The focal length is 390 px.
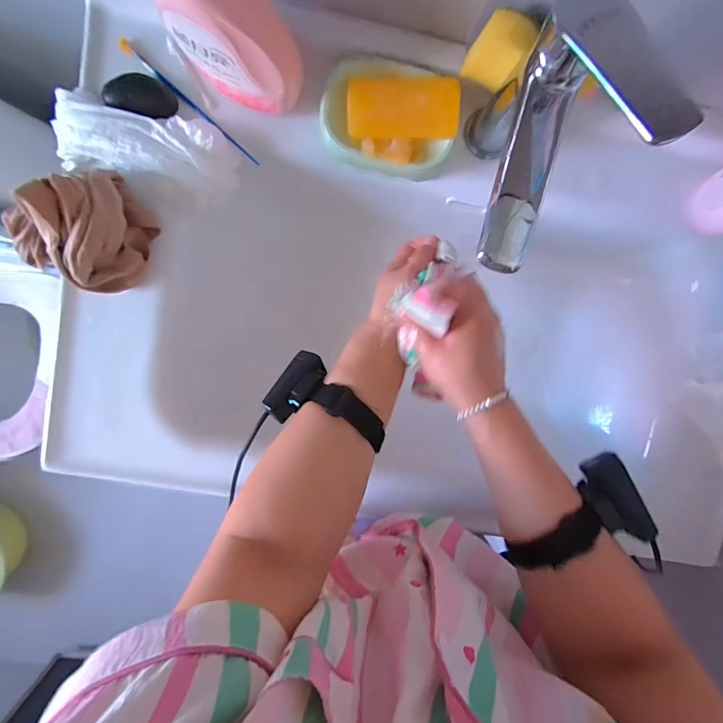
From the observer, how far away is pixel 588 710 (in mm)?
254

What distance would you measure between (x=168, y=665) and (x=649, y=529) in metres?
0.35

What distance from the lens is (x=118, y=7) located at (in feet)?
1.19

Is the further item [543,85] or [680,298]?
[680,298]

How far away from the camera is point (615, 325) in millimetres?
506

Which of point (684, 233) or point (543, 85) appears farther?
point (684, 233)

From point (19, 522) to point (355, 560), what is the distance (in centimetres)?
158.0

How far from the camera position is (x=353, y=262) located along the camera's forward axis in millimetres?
524

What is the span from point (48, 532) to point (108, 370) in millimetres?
1452

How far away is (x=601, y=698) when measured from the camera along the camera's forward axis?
301mm

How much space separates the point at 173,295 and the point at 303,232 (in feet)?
0.56

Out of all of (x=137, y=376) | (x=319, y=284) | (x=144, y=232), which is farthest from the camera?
(x=319, y=284)

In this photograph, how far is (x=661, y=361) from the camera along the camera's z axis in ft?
1.53

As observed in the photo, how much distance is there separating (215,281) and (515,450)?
37.1 centimetres

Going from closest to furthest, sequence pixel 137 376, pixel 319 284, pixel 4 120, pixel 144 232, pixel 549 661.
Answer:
pixel 549 661 → pixel 144 232 → pixel 137 376 → pixel 319 284 → pixel 4 120

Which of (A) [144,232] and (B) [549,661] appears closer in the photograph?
(B) [549,661]

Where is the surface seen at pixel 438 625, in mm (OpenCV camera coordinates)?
(48, 163, 246)

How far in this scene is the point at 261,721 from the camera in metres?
0.17

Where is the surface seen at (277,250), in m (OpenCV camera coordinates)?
(-0.105, -0.142, 0.490)

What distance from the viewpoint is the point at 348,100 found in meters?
0.35

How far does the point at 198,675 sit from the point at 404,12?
499 mm

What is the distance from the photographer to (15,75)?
2.088ft

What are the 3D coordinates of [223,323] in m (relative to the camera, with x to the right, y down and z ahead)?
(-0.168, -0.048, 0.483)
